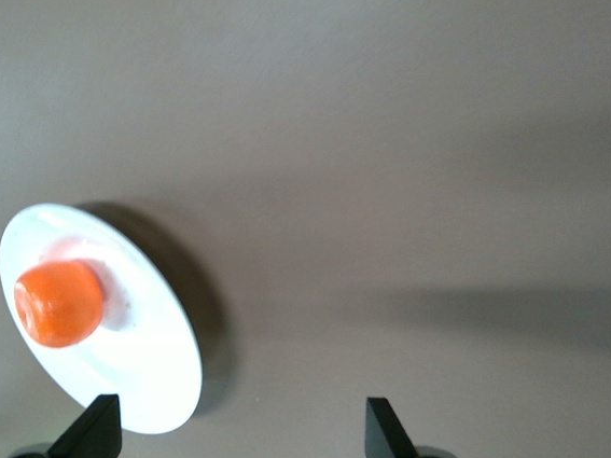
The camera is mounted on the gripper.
Say the move that gets the fingers lined up with the orange. Answer: left 0.16m; up 0.01m
Along the viewing direction, how far away is the orange? Answer: 0.32m
